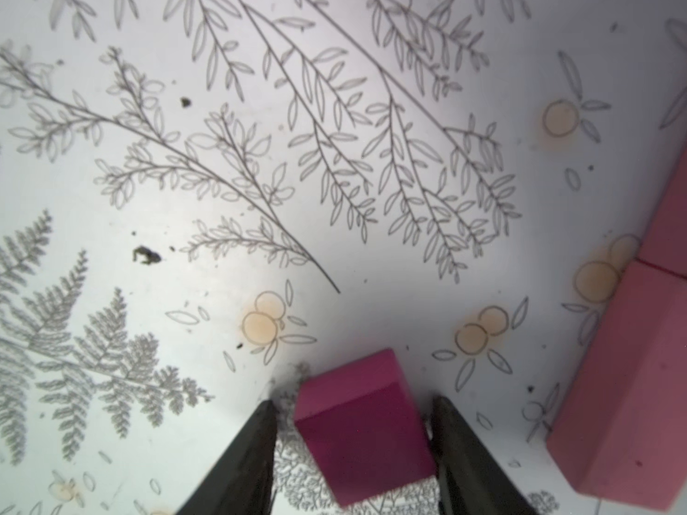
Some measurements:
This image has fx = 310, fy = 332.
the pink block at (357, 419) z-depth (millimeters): 81
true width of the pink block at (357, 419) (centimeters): 3
